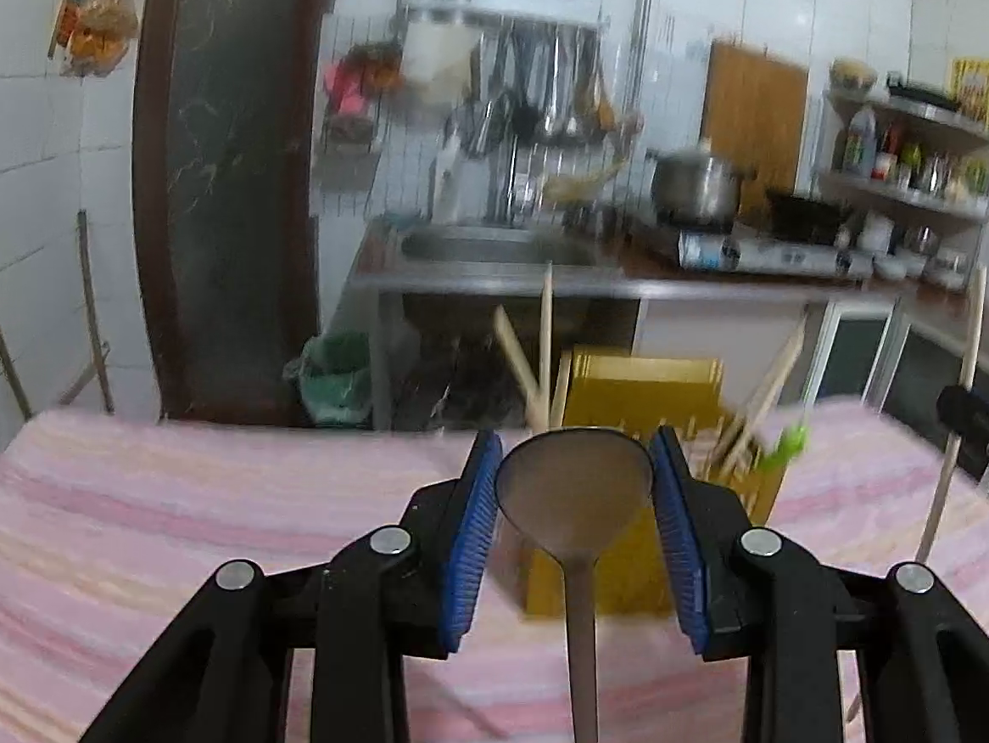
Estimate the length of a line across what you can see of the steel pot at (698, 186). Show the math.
True size ≈ 23.9 cm
Opposite edges: (651, 186), (741, 186)
Size in the image = 741 - 651 = 90 px
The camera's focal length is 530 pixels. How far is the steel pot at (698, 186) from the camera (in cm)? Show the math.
Distance from the camera = focal length * true size / size in the image = 530 * 23.9 / 90 = 140.7 cm
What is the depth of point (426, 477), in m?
0.428
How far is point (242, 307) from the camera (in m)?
1.434
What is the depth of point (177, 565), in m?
0.265
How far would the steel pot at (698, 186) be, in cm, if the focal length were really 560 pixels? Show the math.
Distance from the camera = focal length * true size / size in the image = 560 * 23.9 / 90 = 148.7 cm
